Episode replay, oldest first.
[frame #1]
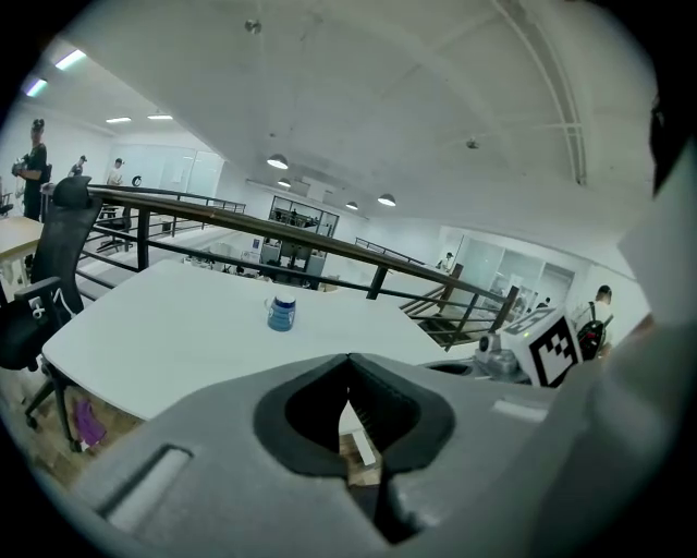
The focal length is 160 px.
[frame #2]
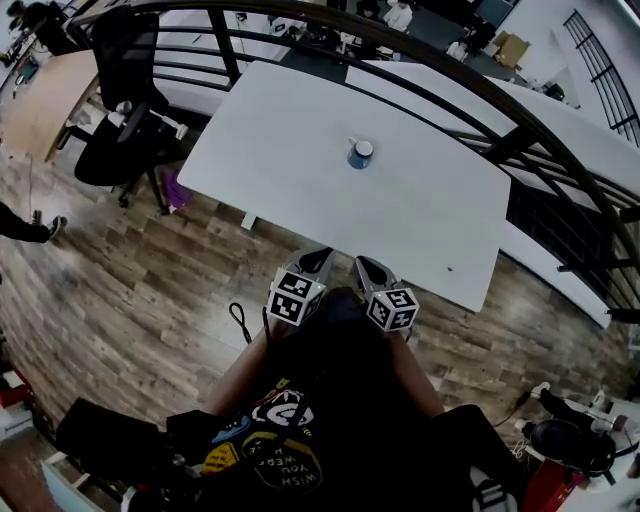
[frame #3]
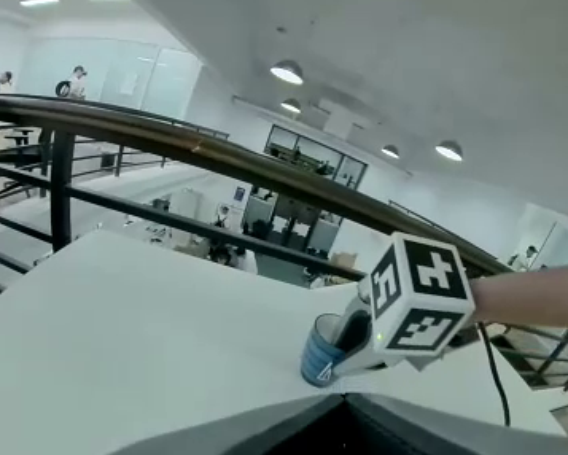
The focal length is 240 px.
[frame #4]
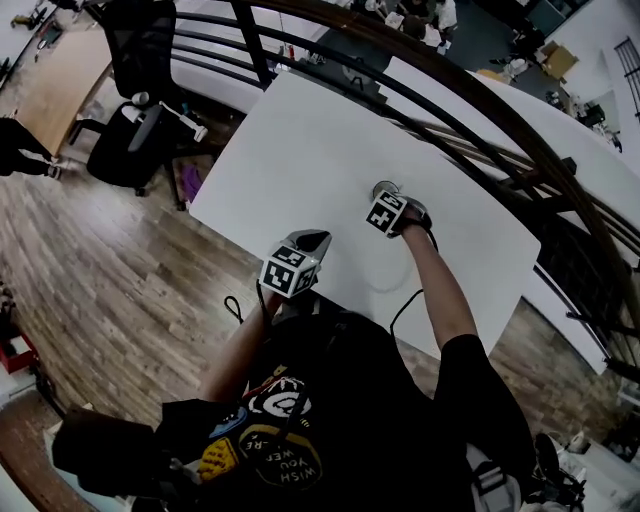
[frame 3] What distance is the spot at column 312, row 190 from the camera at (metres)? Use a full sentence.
The distance between the camera and the spot at column 312, row 190 comes out to 0.595 meters.
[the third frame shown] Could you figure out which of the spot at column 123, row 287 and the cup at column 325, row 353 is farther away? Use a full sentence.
From the camera's viewpoint, the farther of the spot at column 123, row 287 and the cup at column 325, row 353 is the spot at column 123, row 287.
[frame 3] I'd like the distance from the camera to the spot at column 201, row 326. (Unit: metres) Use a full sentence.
The spot at column 201, row 326 appears at a camera distance of 0.371 meters.
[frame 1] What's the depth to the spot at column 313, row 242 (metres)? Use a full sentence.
The camera is separated from the spot at column 313, row 242 by 0.796 meters.
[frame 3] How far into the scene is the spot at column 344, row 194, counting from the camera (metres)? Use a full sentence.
The estimated depth of the spot at column 344, row 194 from the camera is 0.600 meters.
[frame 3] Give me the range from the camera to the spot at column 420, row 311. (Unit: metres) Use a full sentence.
The spot at column 420, row 311 has a depth from the camera of 0.187 meters.
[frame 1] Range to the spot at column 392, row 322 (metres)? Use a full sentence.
The range from the camera to the spot at column 392, row 322 is 0.779 meters.
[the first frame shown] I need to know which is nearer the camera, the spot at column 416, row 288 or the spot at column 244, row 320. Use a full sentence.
Between the spot at column 416, row 288 and the spot at column 244, row 320, the lens is nearest to the spot at column 244, row 320.
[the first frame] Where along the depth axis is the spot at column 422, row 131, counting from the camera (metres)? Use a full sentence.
Along the camera's viewing axis, the spot at column 422, row 131 is 2.561 meters out.
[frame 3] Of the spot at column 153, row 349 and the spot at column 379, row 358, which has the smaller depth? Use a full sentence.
Measured from the camera, the closer of the spot at column 153, row 349 and the spot at column 379, row 358 is the spot at column 379, row 358.
